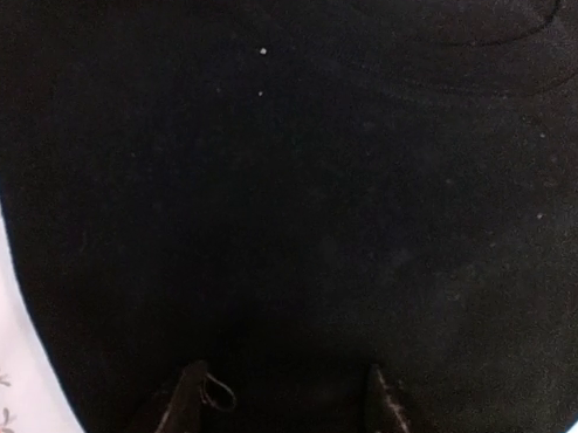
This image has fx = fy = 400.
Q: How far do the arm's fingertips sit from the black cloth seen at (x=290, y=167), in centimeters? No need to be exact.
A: 6 cm
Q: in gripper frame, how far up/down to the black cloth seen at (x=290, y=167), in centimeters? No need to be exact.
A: up by 5 cm
